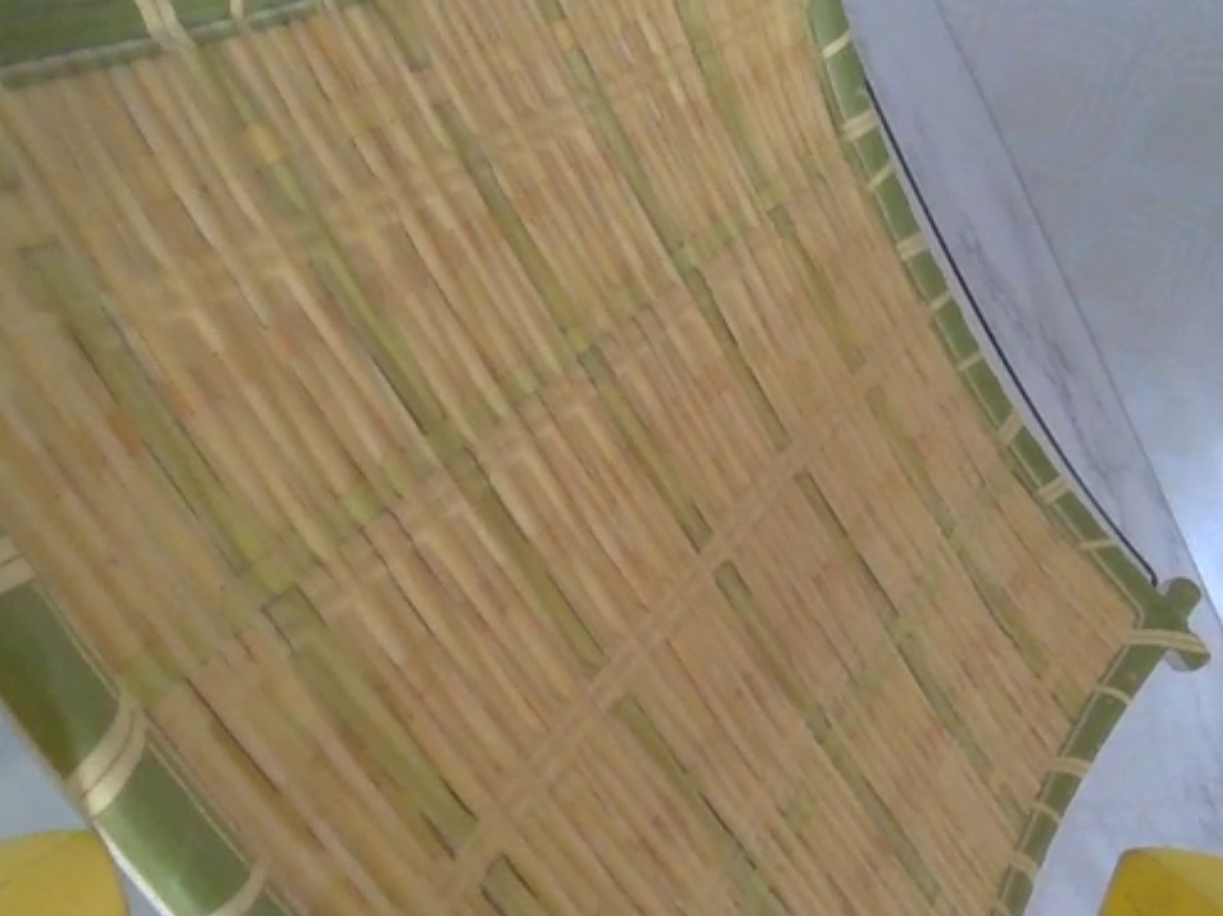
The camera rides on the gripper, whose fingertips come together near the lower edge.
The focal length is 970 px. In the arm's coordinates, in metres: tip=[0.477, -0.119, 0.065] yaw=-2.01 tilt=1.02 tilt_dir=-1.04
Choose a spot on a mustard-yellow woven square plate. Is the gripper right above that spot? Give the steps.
Mustard-yellow woven square plate: at (449, 446)
Going straight down, the gripper lands at: (449, 882)
Error right in the picture ≈ -0.002 m
Error up in the picture ≈ 0.056 m
Picture right, in the arm's axes = (cos(yaw), sin(yaw)) = (cos(-2.01), sin(-2.01)) = (-0.425, -0.905)
Picture up, in the arm's axes = (-sin(yaw), cos(yaw)) = (0.905, -0.425)
Move = error right × picture right + error up × picture up = -0.002 × (-0.425, -0.905) + 0.056 × (0.905, -0.425) = (0.052, -0.022) m
Goal = tip + move = (0.477, -0.119) + (0.052, -0.022) = (0.529, -0.141) m
Distance to move = √(0.052² + (-0.022)²) = 0.056 m
Lined up (within 0.02 m)? 0.056 ≥ 0.02, so no
